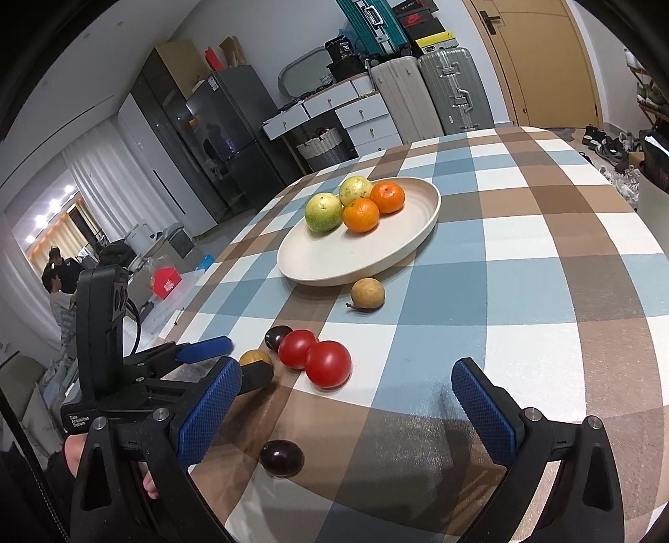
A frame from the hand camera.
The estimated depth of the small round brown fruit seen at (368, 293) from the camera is 21.4 centimeters.
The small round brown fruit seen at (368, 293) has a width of 2.9 centimeters.
